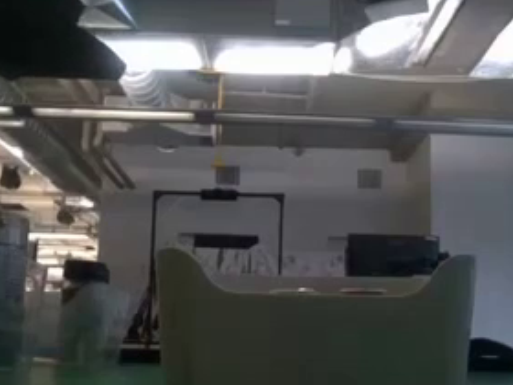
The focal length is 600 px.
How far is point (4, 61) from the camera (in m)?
0.324
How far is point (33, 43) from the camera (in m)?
0.322
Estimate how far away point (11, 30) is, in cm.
32.4
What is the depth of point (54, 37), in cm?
32.1
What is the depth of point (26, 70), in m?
0.326
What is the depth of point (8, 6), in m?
0.242
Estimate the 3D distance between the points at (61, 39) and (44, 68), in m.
0.018
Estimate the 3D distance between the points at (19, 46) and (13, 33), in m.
0.008
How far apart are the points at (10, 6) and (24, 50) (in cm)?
8.7
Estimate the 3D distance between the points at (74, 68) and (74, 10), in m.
0.075
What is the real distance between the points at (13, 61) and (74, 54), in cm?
3.5
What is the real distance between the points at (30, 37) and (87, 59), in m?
0.035
